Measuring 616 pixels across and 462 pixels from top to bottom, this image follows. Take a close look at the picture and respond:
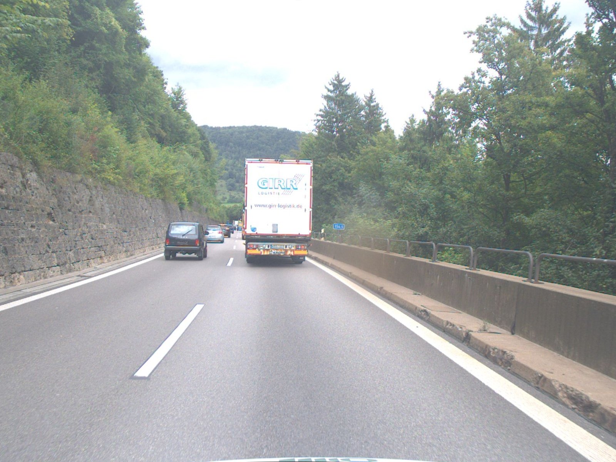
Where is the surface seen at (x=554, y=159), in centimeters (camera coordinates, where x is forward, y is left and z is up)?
(2034, -802, 221)

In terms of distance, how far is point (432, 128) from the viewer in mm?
43341

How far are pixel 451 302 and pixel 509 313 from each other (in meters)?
2.67

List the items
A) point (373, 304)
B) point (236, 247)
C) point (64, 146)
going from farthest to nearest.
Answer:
point (236, 247) → point (64, 146) → point (373, 304)

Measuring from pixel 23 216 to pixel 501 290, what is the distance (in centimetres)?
1218

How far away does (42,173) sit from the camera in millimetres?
18121

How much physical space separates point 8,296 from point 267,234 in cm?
1104

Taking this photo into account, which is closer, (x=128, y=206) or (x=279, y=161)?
(x=279, y=161)

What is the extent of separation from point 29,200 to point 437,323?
11866 mm

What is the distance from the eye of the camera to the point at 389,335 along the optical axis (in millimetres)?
9071

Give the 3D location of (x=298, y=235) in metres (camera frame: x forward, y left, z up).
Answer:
(22.85, 0.34, -0.15)

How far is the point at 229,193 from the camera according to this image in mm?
22672

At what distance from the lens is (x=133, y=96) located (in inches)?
2617

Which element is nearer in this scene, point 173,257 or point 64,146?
point 64,146

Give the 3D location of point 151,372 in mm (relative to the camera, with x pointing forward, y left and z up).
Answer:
(6465, 1634, -1413)

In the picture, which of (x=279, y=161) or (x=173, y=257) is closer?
(x=279, y=161)

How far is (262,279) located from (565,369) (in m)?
12.5

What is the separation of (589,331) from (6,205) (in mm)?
13339

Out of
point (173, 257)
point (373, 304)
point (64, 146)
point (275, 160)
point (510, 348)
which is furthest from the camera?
point (173, 257)

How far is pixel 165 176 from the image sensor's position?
148 ft

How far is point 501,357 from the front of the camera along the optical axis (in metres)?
7.34

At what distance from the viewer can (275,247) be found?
23.2 m

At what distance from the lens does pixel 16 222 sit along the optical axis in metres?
15.4
